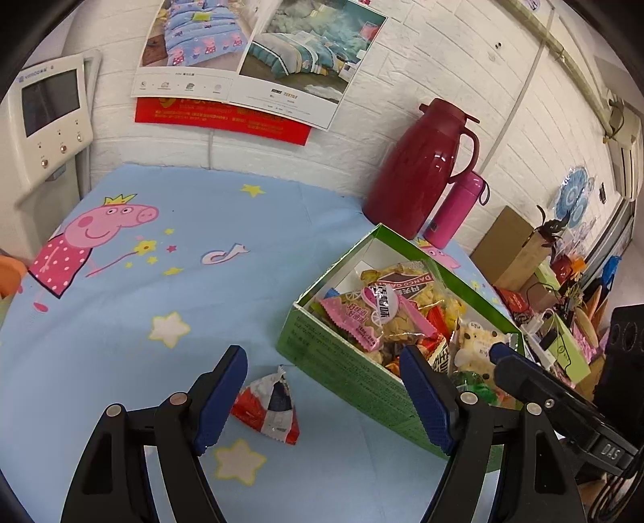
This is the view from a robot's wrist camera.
what is distance of point (158, 212) to the camera
(A) 0.293 metres
(B) 0.098 metres
(C) 0.170 metres
(D) 0.507 metres
(A)

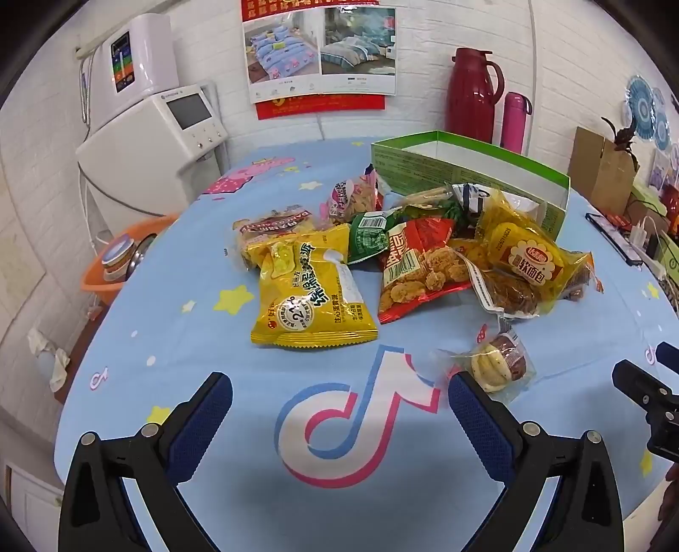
what is distance of point (231, 242) to the camera
(A) 0.247 metres
(B) 0.107 metres
(C) 0.162 metres
(D) 0.071 metres
(A)

